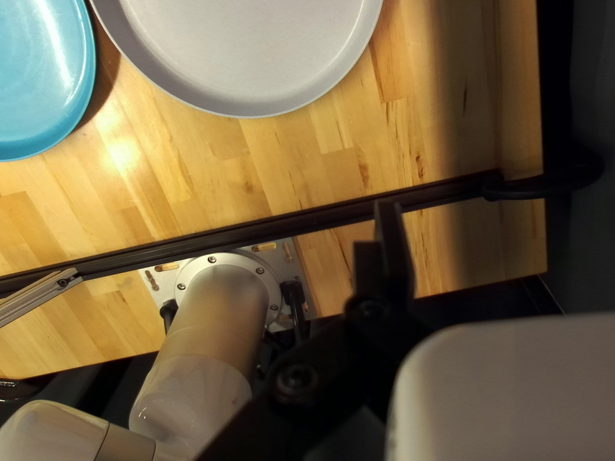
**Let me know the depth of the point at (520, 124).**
I'd say 460 millimetres.

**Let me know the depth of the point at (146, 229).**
I'd say 542 millimetres.

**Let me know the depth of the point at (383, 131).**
I'd say 471 millimetres.

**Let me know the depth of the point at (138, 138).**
I'd say 488 millimetres.

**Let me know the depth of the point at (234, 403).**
I'd say 391 millimetres.

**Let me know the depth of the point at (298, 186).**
I'd say 506 millimetres.

